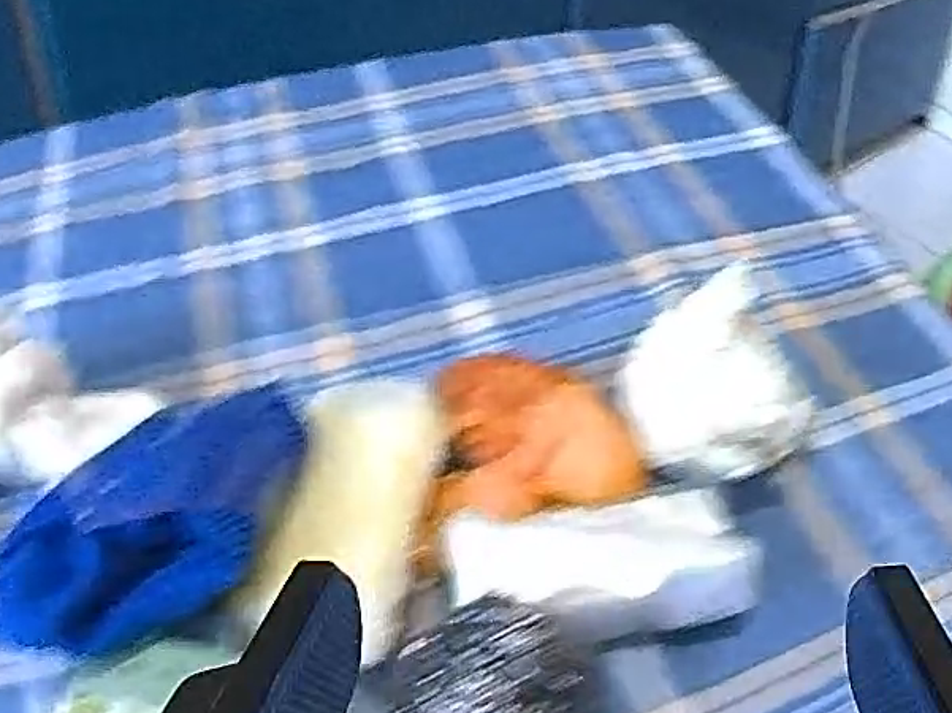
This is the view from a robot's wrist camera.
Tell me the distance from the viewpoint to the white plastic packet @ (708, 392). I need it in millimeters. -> 248 mm
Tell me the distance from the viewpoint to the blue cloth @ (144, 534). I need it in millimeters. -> 199 mm
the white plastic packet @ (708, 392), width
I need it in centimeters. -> 4.5 cm
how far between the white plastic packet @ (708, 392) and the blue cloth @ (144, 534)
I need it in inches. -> 5.6 in
